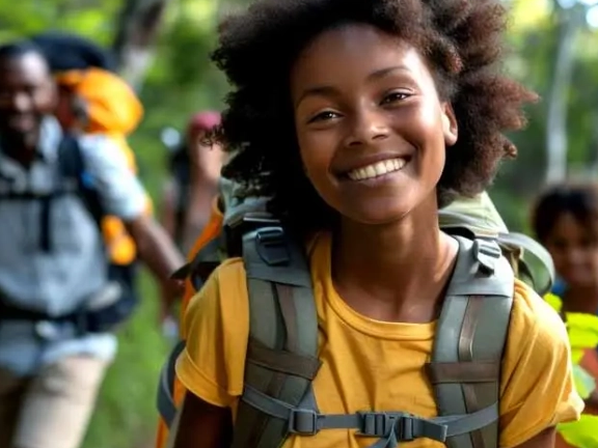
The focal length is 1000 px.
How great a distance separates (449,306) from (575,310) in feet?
6.30

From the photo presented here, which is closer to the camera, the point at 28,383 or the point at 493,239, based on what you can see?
the point at 493,239

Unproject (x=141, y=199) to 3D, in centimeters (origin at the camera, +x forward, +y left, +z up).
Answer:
(419, 66, 10)

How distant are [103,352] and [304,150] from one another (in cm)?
255

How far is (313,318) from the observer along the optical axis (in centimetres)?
196

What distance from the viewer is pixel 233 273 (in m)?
2.01

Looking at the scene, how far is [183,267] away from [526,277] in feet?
2.71

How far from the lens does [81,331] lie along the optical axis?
4.23 m

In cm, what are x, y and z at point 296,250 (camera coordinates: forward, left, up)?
(207, 1, -5)

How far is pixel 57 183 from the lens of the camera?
13.8 ft

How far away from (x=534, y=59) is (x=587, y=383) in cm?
871

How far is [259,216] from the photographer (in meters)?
2.22

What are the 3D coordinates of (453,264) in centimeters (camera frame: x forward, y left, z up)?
(210, -32, -9)

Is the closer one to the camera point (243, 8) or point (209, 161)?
point (243, 8)

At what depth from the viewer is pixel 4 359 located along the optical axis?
4.18 metres

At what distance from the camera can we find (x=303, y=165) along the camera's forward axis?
213cm

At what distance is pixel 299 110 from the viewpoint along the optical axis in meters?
2.02

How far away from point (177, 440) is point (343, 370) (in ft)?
1.32

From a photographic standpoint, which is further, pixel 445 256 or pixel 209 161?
pixel 209 161

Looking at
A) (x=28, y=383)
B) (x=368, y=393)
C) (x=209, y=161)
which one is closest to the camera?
(x=368, y=393)

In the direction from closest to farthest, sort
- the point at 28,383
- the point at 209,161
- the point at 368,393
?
1. the point at 368,393
2. the point at 28,383
3. the point at 209,161

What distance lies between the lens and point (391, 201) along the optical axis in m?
1.96

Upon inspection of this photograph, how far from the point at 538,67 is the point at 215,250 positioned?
8697 millimetres
